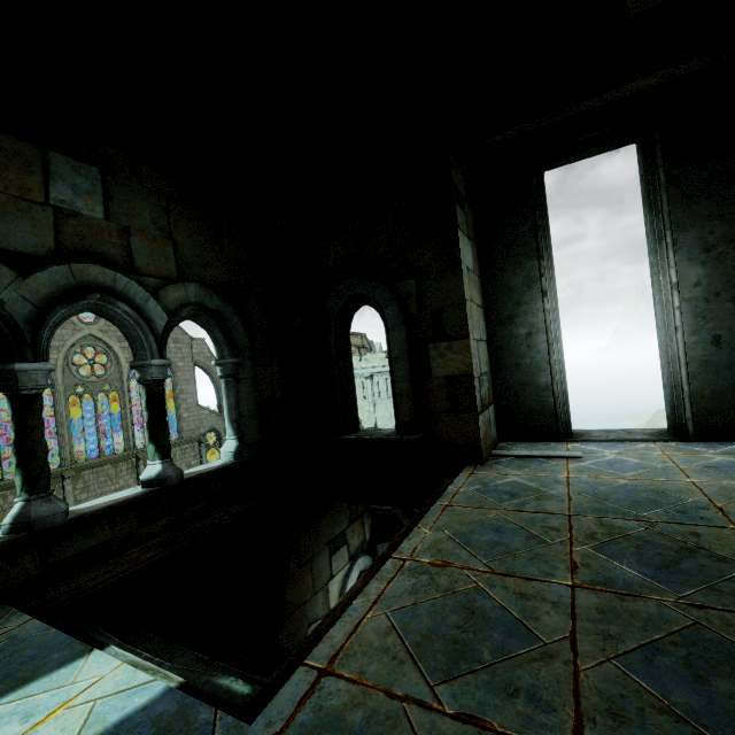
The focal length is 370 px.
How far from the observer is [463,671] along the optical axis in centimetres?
149

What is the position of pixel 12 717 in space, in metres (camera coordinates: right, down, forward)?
(-1.45, 1.42, 1.50)

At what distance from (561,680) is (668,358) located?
14.6 feet

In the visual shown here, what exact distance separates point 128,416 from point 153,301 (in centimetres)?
3111

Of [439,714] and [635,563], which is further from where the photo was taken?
[635,563]

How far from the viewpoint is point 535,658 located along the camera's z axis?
1.51 m

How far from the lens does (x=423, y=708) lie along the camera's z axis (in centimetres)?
134

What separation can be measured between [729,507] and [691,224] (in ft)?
10.9

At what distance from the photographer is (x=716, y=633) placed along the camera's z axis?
1.54 meters

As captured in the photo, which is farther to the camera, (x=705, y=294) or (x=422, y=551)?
(x=705, y=294)

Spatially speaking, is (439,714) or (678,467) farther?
(678,467)

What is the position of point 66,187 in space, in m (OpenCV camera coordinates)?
(-2.49, -1.48, 3.04)

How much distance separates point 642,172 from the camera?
4586 millimetres

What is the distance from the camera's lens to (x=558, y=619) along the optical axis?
1713 millimetres

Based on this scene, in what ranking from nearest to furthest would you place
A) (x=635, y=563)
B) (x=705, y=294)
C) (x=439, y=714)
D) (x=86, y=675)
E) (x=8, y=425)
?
(x=439, y=714) → (x=86, y=675) → (x=635, y=563) → (x=705, y=294) → (x=8, y=425)

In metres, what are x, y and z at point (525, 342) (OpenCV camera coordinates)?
(2.21, -0.35, 5.14)

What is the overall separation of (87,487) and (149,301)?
30.3 meters

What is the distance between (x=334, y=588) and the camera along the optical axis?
218 inches

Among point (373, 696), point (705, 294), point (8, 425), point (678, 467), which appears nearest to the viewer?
point (373, 696)

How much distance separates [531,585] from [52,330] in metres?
3.81

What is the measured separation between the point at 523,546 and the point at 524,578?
0.37 meters

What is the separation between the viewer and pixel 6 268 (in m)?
2.63

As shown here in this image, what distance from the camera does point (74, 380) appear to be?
26453 millimetres
